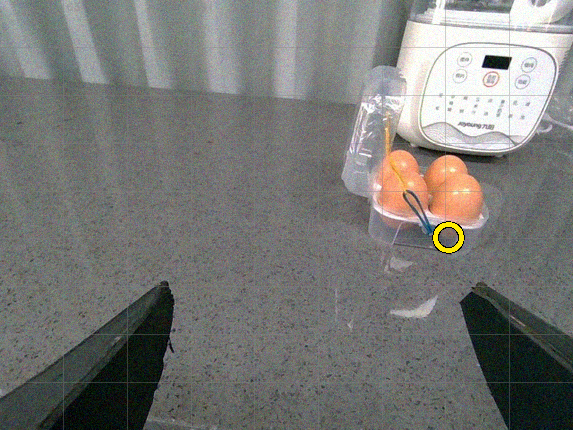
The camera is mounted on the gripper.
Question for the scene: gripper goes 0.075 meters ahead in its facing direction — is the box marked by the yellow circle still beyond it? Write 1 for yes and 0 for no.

1

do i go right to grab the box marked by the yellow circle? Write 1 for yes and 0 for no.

1

